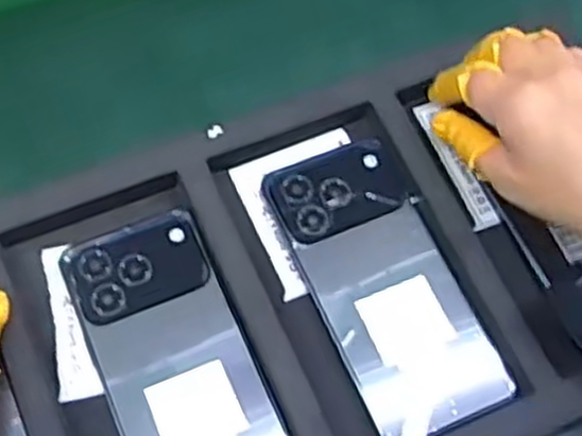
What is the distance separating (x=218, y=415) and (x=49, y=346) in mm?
94

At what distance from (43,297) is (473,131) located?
9.52 inches

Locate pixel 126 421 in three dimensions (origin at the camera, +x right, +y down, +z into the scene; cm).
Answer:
(-7.9, 9.8, 39.0)

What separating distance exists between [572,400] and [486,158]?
0.128 m

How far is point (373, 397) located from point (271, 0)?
26.0 centimetres

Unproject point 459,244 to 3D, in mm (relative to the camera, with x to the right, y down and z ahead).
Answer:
(88, 14, 433)

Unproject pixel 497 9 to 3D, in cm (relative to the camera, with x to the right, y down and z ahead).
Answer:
(12.4, -12.6, 50.7)

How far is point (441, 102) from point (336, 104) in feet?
0.199

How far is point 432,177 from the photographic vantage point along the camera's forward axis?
448 mm

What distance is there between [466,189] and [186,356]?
0.185 m

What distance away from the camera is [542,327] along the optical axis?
0.429m

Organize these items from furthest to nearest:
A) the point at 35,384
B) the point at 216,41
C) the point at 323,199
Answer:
the point at 216,41 > the point at 323,199 > the point at 35,384

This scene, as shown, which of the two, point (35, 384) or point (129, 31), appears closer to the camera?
point (35, 384)

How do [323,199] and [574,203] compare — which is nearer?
[574,203]

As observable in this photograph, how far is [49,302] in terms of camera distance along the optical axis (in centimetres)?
41.8

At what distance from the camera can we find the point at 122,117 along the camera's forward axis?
486 millimetres

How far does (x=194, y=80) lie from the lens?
496mm

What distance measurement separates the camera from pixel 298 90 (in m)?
0.472

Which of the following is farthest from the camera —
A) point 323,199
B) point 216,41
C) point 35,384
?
point 216,41

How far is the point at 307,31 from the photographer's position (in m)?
0.504

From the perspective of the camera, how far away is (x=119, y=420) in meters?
0.390

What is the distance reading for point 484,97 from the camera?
1.380 ft

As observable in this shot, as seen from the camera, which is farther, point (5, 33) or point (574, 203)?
point (5, 33)
